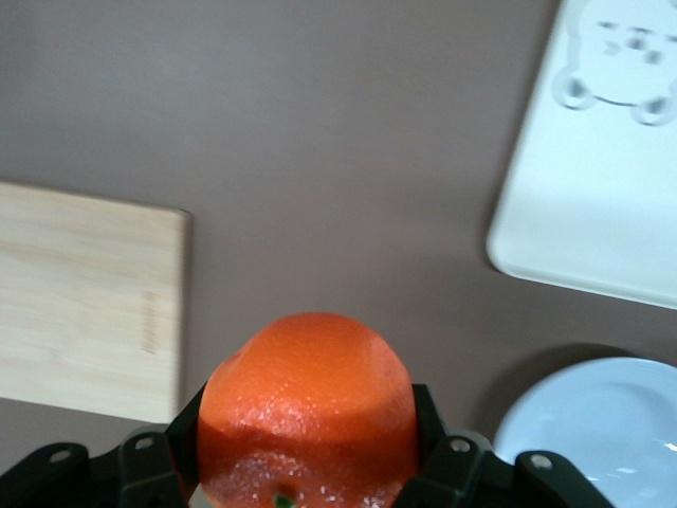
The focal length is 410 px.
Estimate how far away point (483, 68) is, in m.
0.348
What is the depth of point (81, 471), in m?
0.100
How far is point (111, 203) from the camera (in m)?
0.379
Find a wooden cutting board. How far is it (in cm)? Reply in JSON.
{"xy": [92, 269], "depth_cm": 39.8}
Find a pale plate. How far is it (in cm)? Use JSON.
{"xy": [603, 413], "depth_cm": 42.7}
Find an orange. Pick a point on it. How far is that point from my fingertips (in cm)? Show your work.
Where the fingertips would meet: at (316, 413), depth ~ 16.4 cm
Orange: at (307, 422), depth ~ 11.0 cm
Ahead = object depth - fingertip depth = 11.0 - 16.4 = -5.4 cm
Right of the fingertips ~ 0.1 cm
Down from the fingertips ~ -1.8 cm
Distance = sqrt(ahead**2 + right**2 + down**2) = sqrt((-5.4)**2 + 0.1**2 + (-1.8)**2) = 5.7 cm
